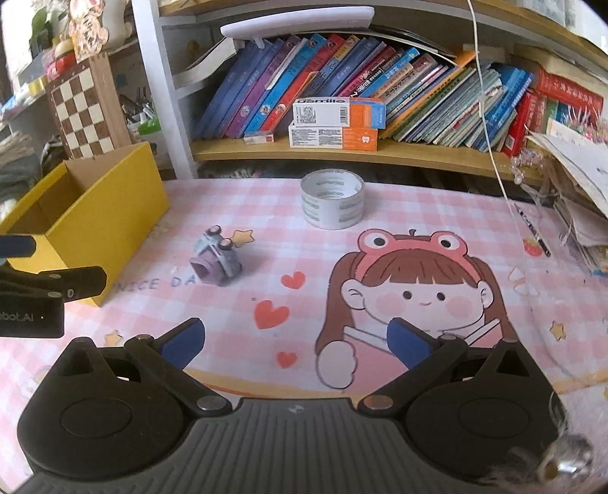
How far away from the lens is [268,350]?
0.240 meters

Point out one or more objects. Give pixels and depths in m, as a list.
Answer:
- pink checked mat (380, 213): 0.371 m

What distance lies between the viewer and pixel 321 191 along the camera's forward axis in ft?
1.291

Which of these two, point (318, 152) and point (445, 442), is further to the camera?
point (318, 152)

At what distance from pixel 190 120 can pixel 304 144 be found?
24.4 centimetres

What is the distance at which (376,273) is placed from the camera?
0.294m

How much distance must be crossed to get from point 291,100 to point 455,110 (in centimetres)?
29.2

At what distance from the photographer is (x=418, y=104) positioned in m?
0.396

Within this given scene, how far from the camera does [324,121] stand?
0.412m

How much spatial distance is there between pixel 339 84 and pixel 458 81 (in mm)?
208

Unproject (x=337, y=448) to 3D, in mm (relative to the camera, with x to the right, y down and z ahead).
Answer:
(8, 37, 44)

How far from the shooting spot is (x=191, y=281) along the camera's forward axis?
308mm

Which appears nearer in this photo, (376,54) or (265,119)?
(376,54)

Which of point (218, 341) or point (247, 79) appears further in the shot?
point (247, 79)

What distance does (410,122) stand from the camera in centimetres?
43.1

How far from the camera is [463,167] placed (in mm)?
393

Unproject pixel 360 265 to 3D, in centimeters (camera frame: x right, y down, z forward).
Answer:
(7.3, 1.4, 30.5)

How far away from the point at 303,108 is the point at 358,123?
0.089 m
